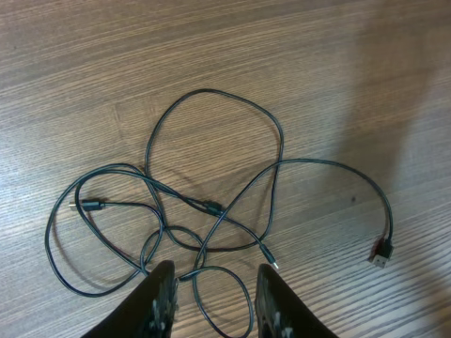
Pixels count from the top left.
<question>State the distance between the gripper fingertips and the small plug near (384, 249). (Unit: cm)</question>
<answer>33.4 cm.</answer>
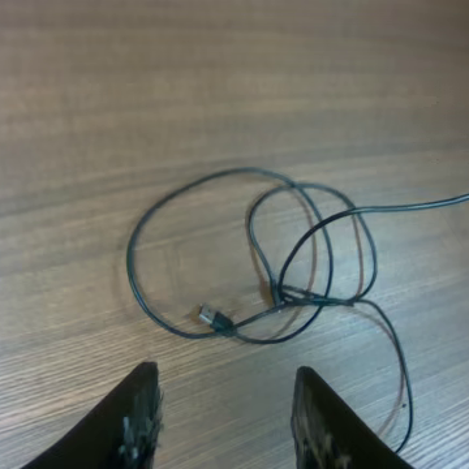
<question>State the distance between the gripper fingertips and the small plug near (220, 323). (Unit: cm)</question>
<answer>25.2 cm.</answer>
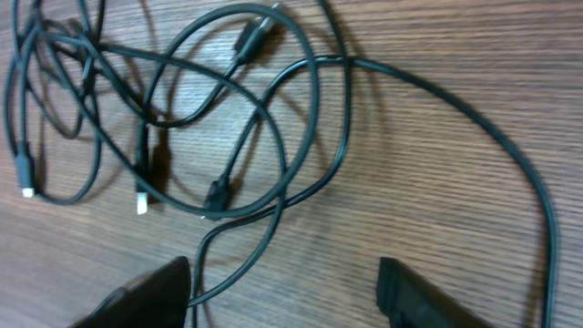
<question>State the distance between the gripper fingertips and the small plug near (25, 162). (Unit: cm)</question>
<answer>23.0 cm.</answer>
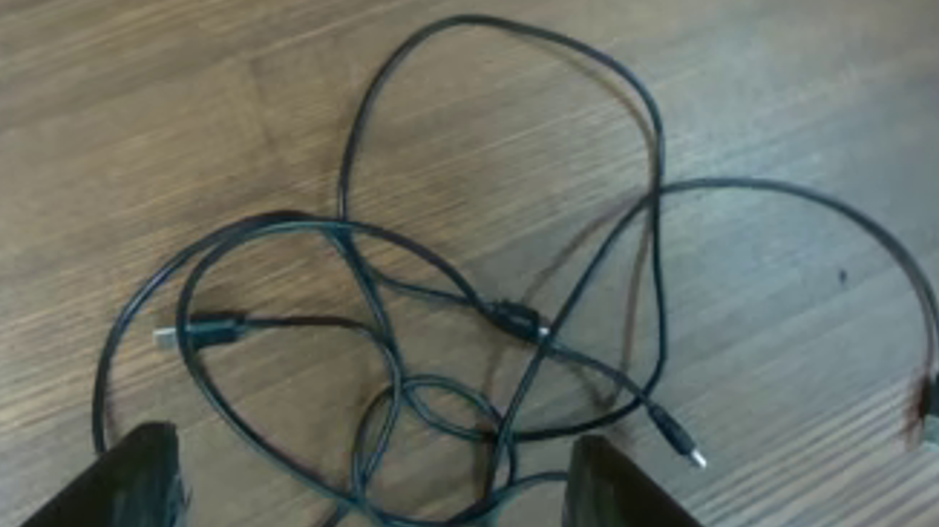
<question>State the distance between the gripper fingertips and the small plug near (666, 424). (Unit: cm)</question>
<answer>31.3 cm.</answer>
